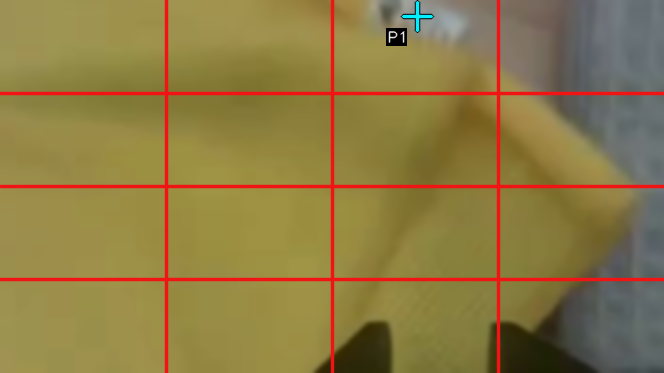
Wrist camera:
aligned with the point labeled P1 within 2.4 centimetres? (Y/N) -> N
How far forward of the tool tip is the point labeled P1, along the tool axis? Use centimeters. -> around 4.8 centimetres
